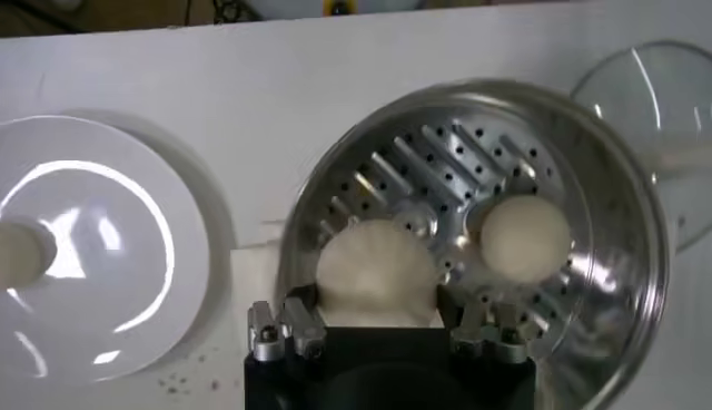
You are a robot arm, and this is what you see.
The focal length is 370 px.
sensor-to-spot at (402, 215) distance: 32.8 cm.
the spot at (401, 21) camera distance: 45.0 cm.
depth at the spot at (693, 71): 48.9 cm.
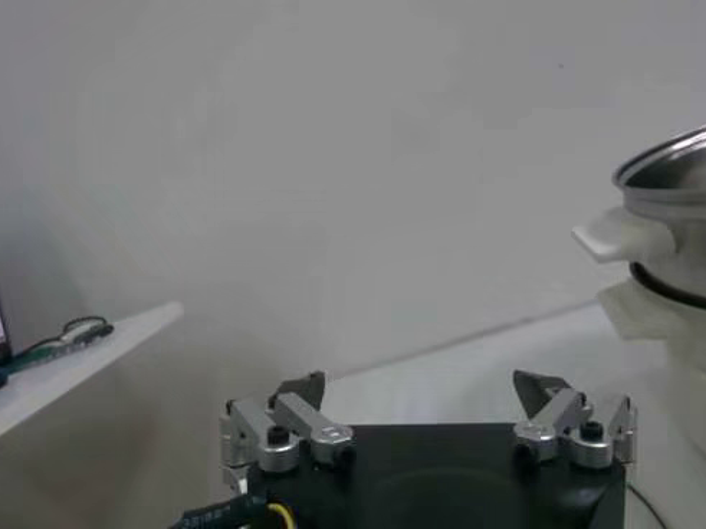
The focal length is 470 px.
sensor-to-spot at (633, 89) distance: 57.0 cm.
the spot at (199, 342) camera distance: 77.5 cm.
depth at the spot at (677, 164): 38.8 cm.
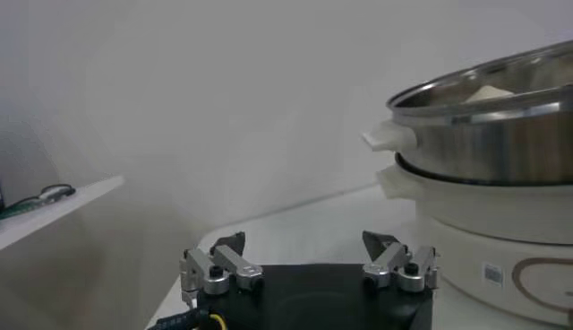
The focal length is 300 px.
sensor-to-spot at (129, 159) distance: 69.9 cm.
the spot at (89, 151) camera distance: 69.6 cm.
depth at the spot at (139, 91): 65.5 cm.
